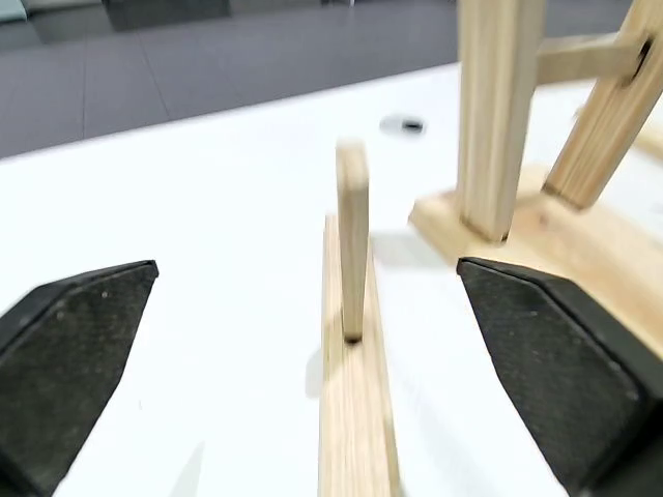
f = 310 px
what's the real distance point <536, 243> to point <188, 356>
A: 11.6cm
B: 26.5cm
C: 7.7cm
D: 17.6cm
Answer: B
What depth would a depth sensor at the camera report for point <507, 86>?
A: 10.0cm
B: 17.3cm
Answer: B
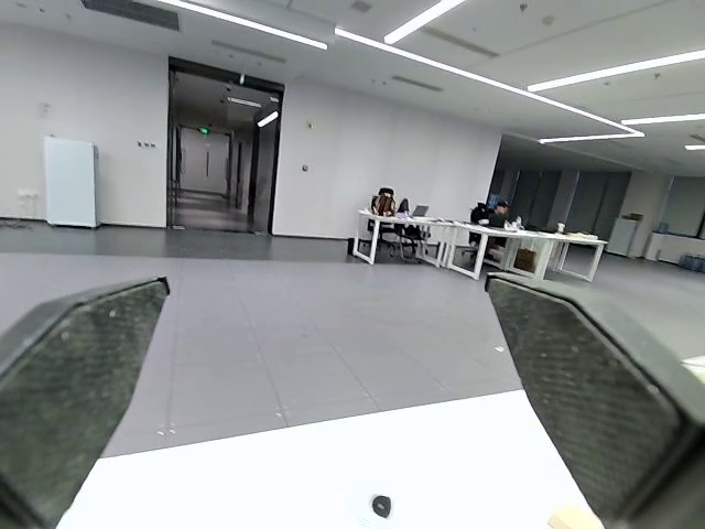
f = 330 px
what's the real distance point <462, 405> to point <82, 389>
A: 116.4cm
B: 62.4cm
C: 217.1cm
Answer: B
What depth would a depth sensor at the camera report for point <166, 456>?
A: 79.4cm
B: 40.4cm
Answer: B
